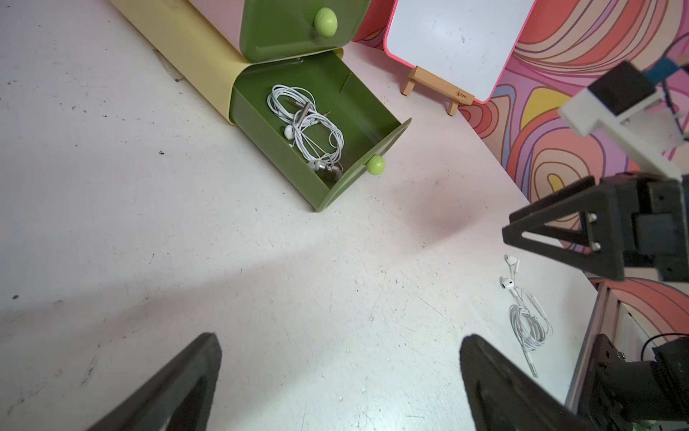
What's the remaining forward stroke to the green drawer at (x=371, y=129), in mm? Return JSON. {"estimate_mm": 340}
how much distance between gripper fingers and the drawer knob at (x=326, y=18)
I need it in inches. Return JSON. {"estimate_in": 10.5}
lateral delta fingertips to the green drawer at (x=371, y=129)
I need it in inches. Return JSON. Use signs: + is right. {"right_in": 1.7}
